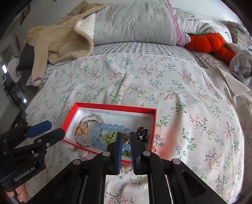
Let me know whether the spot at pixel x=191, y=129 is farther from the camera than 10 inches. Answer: No
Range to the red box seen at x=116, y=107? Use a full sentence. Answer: The red box seen at x=116, y=107 appears at a camera distance of 0.182 metres.
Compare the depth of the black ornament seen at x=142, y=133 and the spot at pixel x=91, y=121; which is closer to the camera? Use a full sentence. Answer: Between the black ornament seen at x=142, y=133 and the spot at pixel x=91, y=121, the lens is nearest to the black ornament seen at x=142, y=133.
